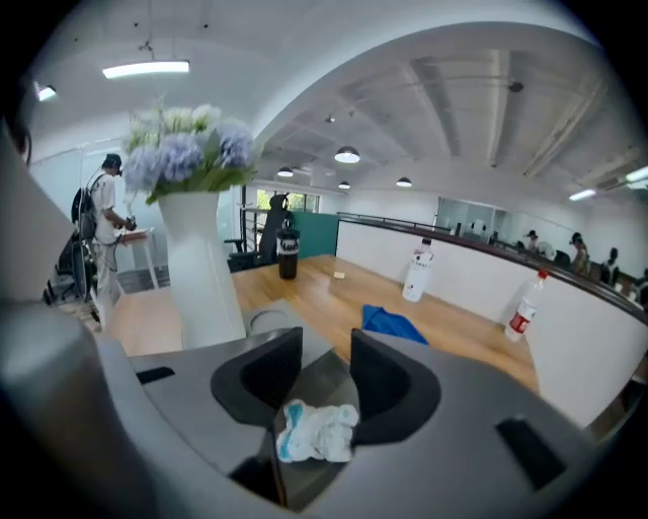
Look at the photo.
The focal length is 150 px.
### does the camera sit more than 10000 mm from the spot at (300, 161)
no

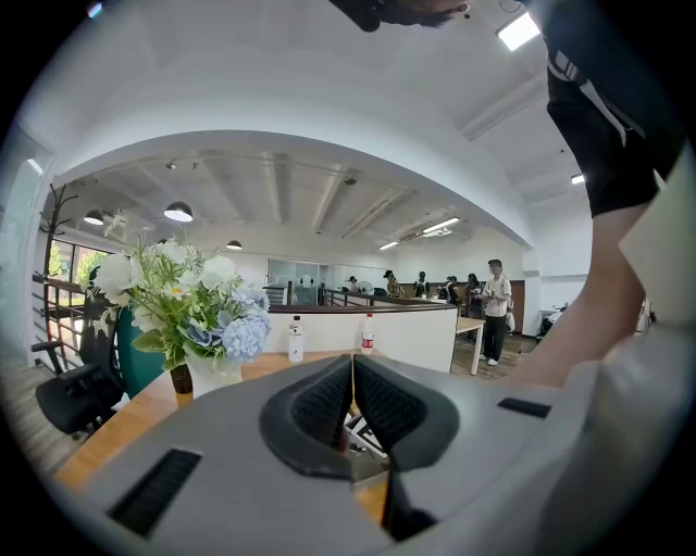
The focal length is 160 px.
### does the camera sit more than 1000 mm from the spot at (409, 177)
yes

